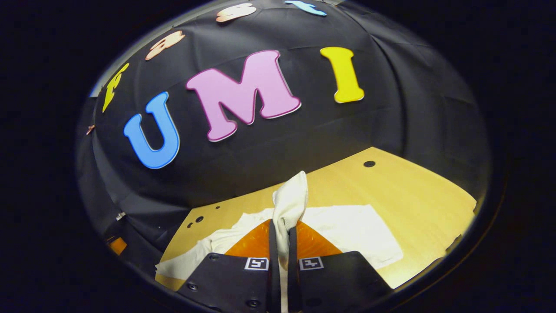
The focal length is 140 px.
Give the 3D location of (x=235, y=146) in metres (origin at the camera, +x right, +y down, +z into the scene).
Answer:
(-0.171, -0.062, 0.535)

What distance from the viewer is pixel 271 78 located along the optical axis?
1.414 ft

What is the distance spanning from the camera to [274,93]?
46.0 centimetres

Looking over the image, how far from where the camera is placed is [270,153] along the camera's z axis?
58.2cm

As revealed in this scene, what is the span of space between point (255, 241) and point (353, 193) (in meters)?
0.43

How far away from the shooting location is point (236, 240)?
0.38m

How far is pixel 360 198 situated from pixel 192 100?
0.71 meters

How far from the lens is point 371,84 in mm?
478

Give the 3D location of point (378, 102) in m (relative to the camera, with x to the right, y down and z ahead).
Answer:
(0.516, -0.336, 0.519)

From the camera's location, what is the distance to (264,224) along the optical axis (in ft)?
0.38

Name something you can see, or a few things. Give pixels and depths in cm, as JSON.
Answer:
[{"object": "garment", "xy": [347, 234], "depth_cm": 25.7}]

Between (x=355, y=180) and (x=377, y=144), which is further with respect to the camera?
(x=377, y=144)

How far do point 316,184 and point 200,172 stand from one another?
1.669 ft

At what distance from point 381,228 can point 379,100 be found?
0.67 meters

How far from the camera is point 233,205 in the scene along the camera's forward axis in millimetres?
620

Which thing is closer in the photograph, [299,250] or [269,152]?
[299,250]

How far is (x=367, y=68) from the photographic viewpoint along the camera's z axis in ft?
1.43

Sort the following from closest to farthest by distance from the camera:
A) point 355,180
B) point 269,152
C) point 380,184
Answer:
point 380,184 < point 355,180 < point 269,152
